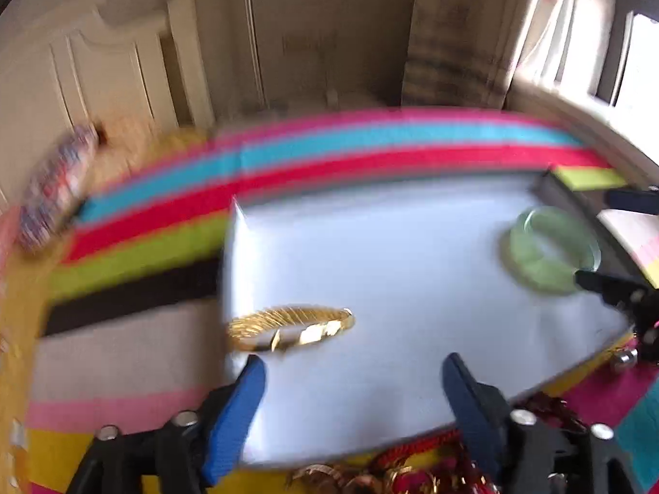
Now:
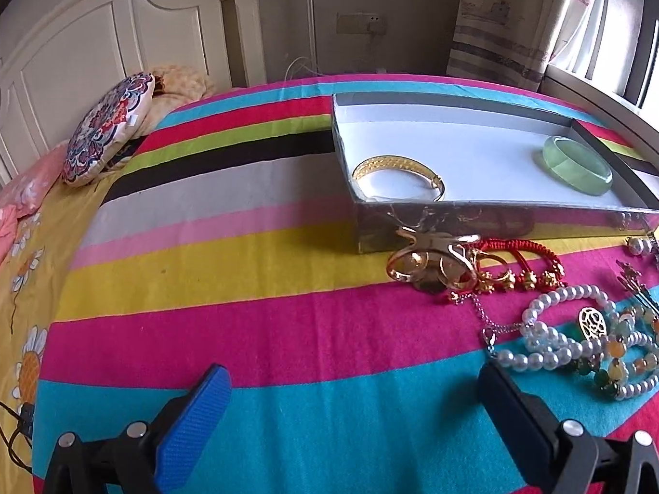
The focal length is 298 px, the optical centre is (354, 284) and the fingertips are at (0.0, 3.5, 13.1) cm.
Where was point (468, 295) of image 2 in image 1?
out of view
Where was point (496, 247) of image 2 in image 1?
[416, 449]
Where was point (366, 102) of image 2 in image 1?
[282, 196]
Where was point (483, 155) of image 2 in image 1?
[430, 262]
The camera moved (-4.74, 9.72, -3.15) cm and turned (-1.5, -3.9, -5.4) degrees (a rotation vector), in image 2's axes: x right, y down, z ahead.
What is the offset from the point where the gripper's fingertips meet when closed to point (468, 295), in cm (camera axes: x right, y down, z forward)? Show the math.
In image 1: out of view, so can't triangulate
Estimated depth ~ 13.8 cm
Right of the camera ~ 5.6 cm
Down from the camera ~ 0.5 cm
Offset = (right, down, depth) - fingertips = (5.6, 0.5, 13.8) - (0.0, 3.5, 13.1) = (5.6, -3.0, 0.7) cm
Between the fingers? no
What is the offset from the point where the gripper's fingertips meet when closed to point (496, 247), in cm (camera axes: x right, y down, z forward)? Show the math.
In image 1: (416, 449)
Lens distortion: too large to triangulate
Estimated depth ~ 15.3 cm
Right of the camera ~ 7.9 cm
Down from the camera ~ -2.1 cm
Offset = (right, down, depth) - fingertips = (7.9, -2.1, 15.3) - (0.0, 3.5, 13.1) = (7.9, -5.6, 2.2) cm
Between the fingers? no
